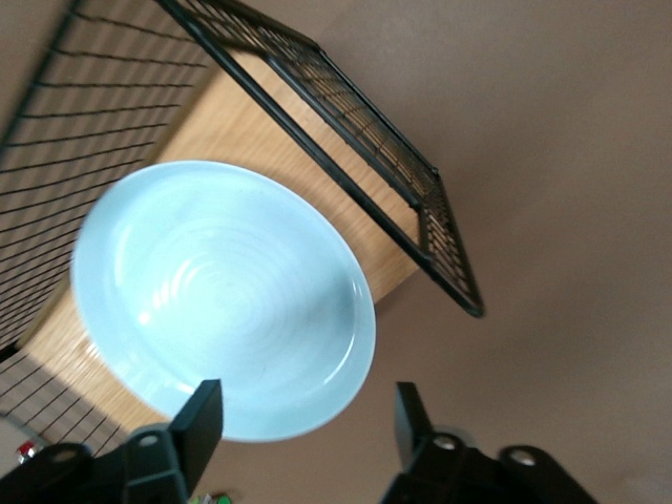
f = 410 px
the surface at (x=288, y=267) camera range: 23 cm.
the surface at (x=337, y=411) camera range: 24 cm.
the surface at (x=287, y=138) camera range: 21 cm.
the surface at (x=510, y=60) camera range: 32 cm.
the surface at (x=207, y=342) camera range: 26 cm.
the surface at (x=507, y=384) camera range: 43 cm.
